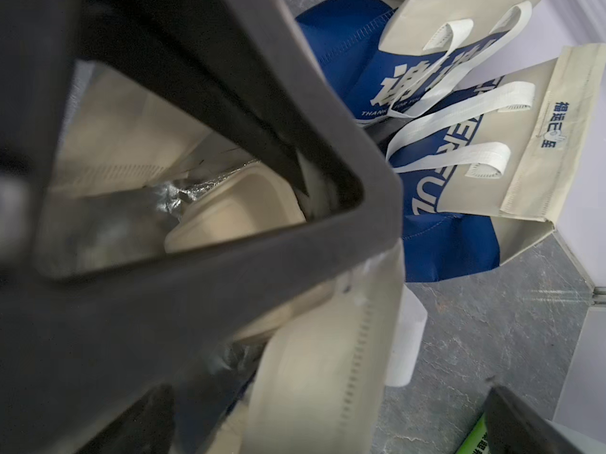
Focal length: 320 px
Relative to my fingertips, how far to the side is the white handle at [458, 26]? Use centimetres.
Answer: 10.0 cm right
How long is a straight line from the fingertips to the bag at [484, 159]? Use centimetres.
Answer: 23.2 cm
how far ahead of the gripper tips is the white handle at [458, 26] along its axis
Use centimetres.
Answer: 22.3 cm
